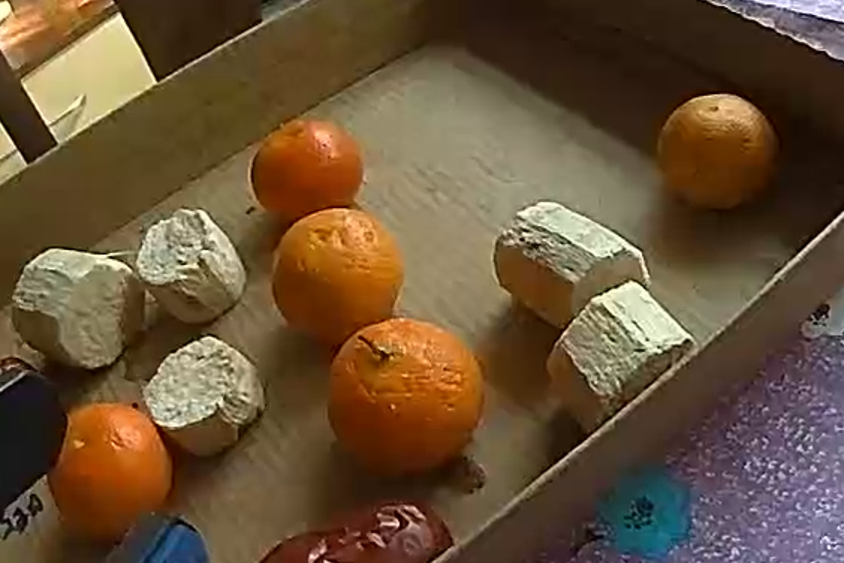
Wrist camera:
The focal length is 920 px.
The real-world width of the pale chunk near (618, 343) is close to 31 mm.
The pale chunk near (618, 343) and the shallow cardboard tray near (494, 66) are 162 mm apart.
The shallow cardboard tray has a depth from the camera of 330 mm.
